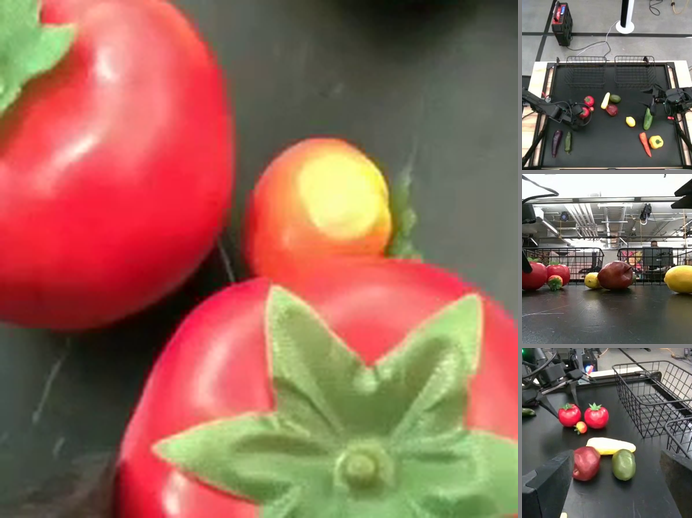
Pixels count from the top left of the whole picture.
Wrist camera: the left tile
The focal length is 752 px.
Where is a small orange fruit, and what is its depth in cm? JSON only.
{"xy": [313, 202], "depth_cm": 12.8}
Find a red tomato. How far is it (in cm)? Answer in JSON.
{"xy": [338, 493], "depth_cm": 9.0}
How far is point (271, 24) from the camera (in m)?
0.175
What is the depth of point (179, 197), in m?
0.123
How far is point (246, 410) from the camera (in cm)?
9.7
